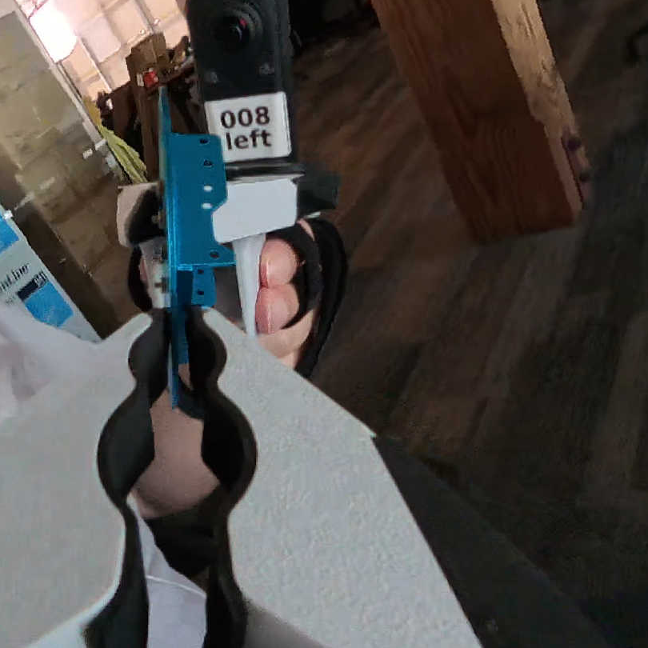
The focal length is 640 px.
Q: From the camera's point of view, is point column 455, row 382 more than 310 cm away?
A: nope
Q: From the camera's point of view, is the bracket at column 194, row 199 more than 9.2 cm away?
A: yep
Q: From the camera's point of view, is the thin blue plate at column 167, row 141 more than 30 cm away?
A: nope
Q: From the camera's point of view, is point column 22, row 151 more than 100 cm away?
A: yep
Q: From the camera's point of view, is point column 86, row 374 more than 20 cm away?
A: nope
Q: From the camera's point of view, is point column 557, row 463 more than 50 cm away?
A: yep
